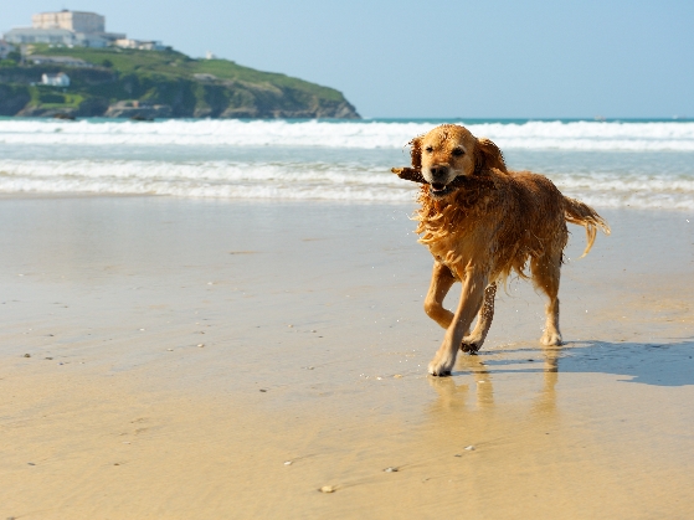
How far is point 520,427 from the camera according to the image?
3783 millimetres

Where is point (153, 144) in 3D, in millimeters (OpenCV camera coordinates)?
(-5932, -3536, 27527)

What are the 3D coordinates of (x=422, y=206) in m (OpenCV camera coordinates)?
(0.40, -0.29, 4.82)

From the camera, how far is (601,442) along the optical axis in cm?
357

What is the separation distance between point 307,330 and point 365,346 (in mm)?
500

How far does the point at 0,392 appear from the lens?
4.09m

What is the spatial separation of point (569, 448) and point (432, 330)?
83.4 inches

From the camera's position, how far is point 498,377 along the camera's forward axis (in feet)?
15.2

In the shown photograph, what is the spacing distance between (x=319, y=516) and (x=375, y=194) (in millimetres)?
10411

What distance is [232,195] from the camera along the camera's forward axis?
43.6 ft

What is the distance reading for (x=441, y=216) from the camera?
468 centimetres

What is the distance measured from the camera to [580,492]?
9.99 feet

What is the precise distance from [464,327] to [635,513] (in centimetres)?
189

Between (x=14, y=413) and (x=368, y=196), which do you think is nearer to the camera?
(x=14, y=413)

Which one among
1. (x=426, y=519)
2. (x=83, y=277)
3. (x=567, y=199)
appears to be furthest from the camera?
(x=83, y=277)

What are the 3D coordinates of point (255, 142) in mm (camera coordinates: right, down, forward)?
(-2886, -3704, 28283)

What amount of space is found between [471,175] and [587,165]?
47.1 feet

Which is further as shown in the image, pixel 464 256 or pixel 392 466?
pixel 464 256

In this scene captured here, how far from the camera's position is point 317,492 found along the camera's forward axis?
3.04 meters

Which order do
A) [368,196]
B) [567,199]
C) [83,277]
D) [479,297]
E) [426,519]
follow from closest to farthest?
[426,519] → [479,297] → [567,199] → [83,277] → [368,196]

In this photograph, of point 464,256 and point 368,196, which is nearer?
point 464,256

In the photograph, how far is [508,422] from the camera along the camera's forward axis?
386cm

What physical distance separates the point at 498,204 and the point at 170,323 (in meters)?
2.18
